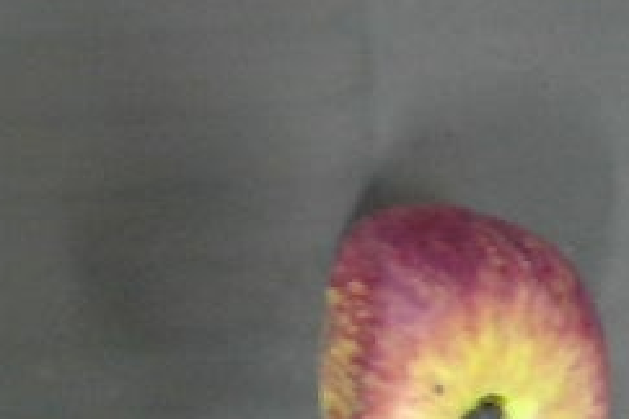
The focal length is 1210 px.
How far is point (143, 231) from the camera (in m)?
0.255
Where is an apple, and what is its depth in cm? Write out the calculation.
Location: (464, 397)
Opposite edges: (322, 367), (606, 367)
Apparent size = 606 - 322 = 284 px
Physical size ~ 5.1 cm
Distance = focal length * physical size / apparent size = 1210 * 5.1 / 284 = 21.7 cm
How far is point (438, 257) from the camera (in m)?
0.216
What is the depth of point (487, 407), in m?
0.204
